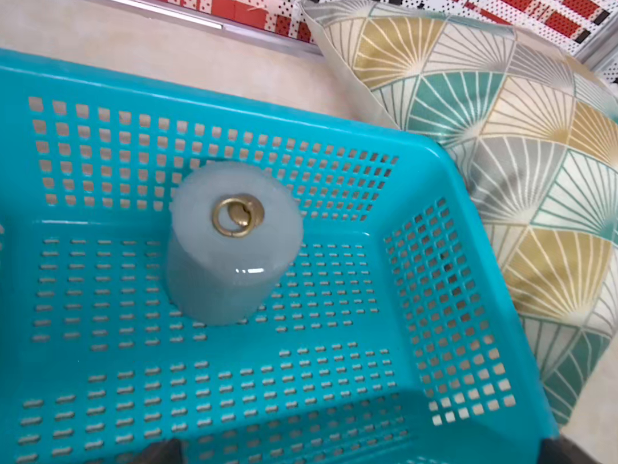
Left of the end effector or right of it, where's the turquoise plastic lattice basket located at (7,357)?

I'm going with left.

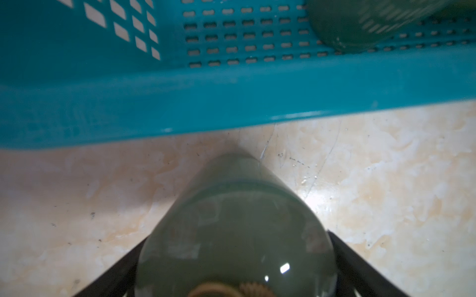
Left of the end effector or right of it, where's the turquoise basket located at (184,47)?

I'm going with left.

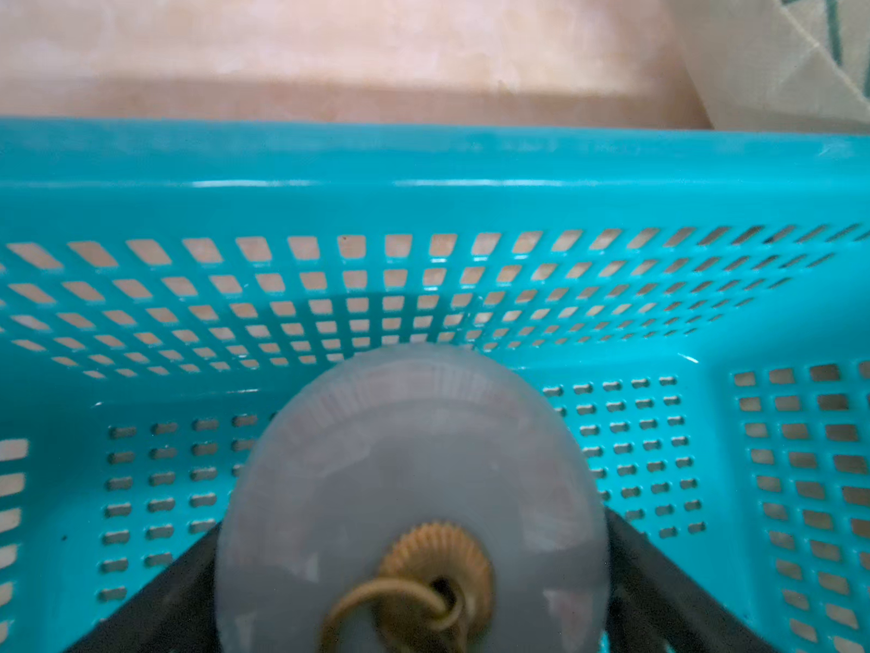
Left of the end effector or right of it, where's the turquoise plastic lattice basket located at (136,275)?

I'm going with left.

